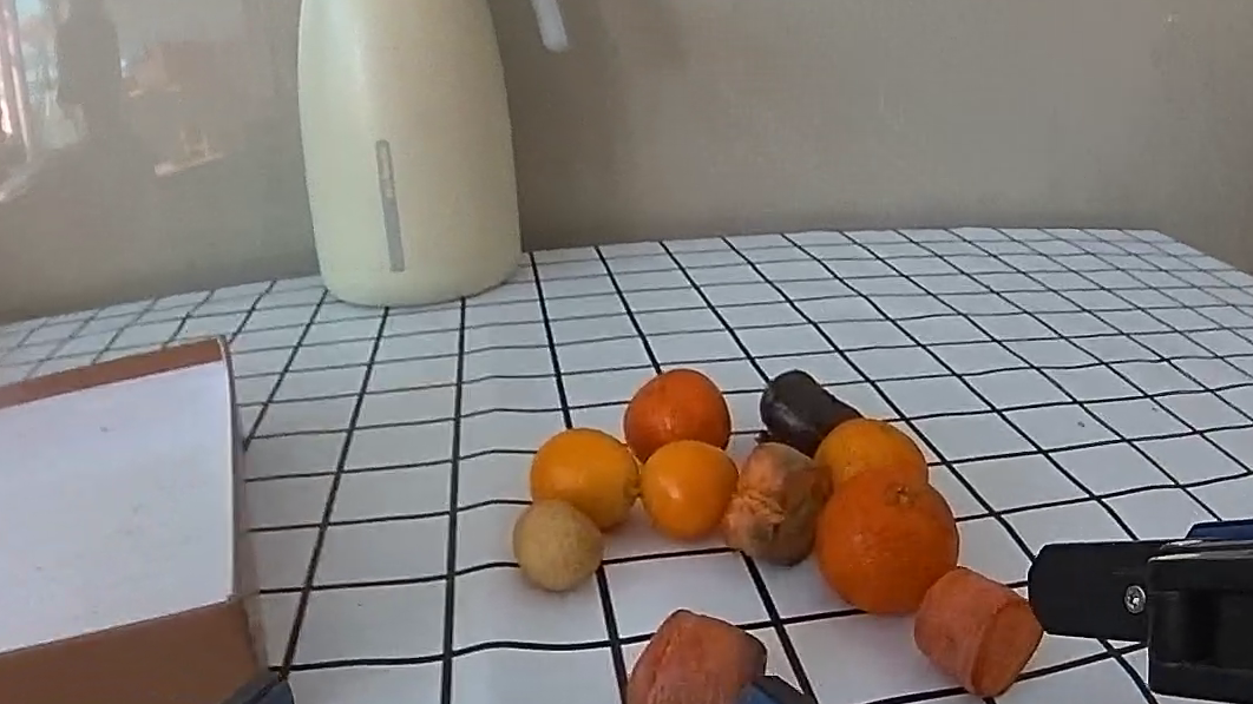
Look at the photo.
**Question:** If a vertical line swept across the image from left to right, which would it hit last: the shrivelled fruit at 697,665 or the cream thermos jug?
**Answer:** the shrivelled fruit

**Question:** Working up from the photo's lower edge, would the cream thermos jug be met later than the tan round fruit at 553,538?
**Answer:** yes

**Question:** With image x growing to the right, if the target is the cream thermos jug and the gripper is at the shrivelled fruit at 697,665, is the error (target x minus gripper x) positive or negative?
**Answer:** negative

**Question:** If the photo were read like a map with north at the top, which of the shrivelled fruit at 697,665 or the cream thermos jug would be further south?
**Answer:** the shrivelled fruit

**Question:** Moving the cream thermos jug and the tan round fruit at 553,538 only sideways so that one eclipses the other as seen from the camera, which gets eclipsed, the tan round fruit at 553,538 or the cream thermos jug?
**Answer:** the cream thermos jug

